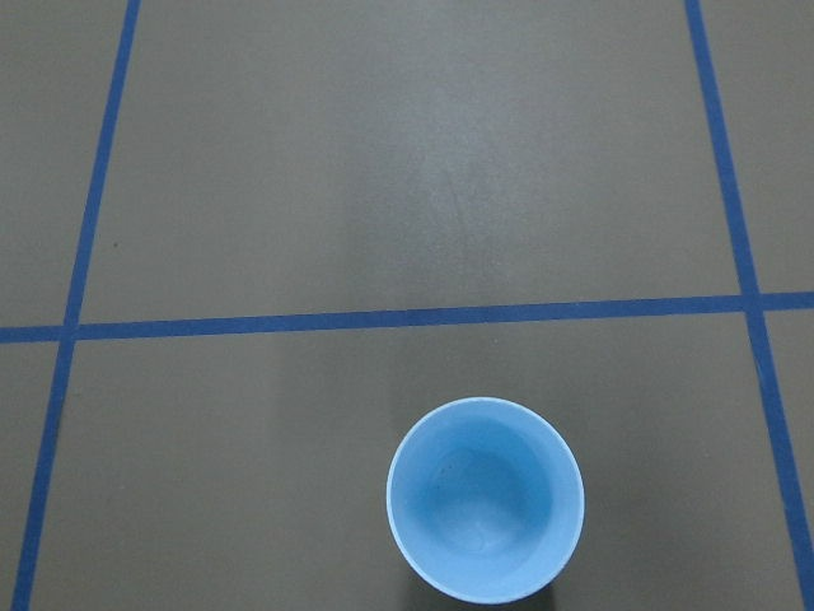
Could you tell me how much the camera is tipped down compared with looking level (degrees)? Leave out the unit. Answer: 71
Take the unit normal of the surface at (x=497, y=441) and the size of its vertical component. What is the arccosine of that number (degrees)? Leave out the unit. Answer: 79
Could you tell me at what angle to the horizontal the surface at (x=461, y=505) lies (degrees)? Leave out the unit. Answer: 7
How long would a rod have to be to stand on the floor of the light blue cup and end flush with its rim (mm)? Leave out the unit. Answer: 82
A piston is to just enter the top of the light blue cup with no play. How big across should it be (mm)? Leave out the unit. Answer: 72
